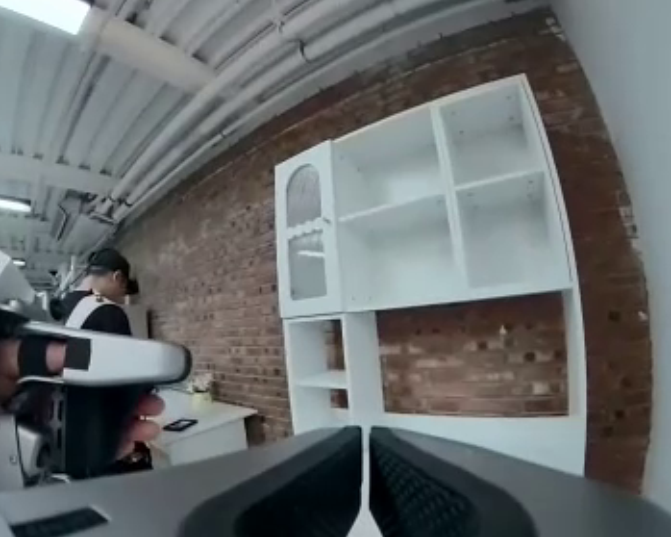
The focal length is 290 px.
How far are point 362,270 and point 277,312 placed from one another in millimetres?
682

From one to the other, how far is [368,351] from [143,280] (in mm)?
2717

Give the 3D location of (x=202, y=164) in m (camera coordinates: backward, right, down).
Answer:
(-2.261, -1.104, -0.857)

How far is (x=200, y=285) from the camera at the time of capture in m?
2.065

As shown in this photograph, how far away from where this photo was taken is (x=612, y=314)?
71.3 centimetres

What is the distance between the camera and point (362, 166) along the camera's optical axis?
1229mm

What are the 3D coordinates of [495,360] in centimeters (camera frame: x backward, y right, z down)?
(-93.7, 58.7, 34.2)

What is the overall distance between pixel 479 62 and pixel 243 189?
1552 mm

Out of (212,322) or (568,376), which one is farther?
(212,322)

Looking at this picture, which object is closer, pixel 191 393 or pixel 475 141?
pixel 475 141

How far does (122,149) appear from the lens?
7.677ft

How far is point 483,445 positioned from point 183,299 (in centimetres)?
225.2

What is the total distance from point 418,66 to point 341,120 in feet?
1.594

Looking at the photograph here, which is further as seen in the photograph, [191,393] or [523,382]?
[191,393]

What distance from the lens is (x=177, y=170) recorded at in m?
2.171

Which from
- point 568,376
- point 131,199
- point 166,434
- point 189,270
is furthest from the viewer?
point 131,199

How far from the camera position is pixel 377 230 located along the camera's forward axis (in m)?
1.113

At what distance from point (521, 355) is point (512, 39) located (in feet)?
4.574

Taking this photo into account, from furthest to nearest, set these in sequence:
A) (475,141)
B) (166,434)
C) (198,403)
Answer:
1. (198,403)
2. (166,434)
3. (475,141)

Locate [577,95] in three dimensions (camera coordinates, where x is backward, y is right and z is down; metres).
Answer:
(-0.823, 0.939, -0.713)

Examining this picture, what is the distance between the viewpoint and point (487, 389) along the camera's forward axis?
938 mm

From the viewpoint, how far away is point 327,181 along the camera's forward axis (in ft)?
3.473

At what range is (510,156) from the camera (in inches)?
35.55
